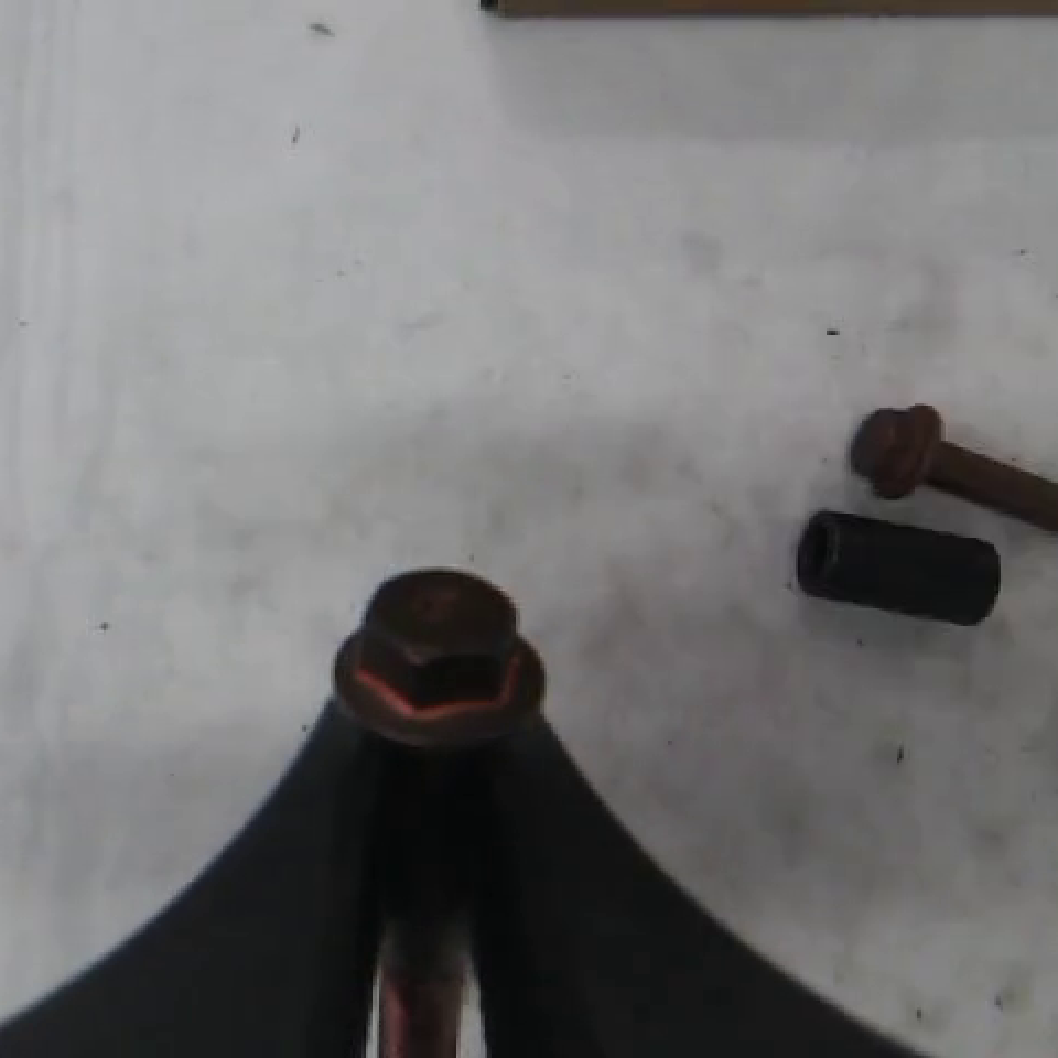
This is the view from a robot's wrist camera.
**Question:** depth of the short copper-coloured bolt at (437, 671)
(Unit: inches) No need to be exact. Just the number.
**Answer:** 4

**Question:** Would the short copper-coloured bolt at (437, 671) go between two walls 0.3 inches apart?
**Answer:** no

